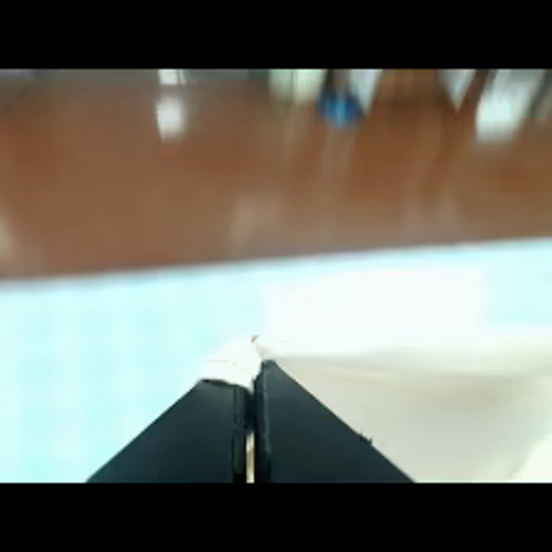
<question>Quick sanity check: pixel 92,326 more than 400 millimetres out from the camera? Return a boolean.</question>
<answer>true</answer>
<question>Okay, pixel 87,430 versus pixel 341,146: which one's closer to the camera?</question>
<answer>pixel 87,430</answer>
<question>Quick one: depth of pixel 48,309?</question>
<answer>about 825 millimetres</answer>
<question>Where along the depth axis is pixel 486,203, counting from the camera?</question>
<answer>about 1111 millimetres</answer>
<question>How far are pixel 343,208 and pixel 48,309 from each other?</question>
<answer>about 526 millimetres</answer>
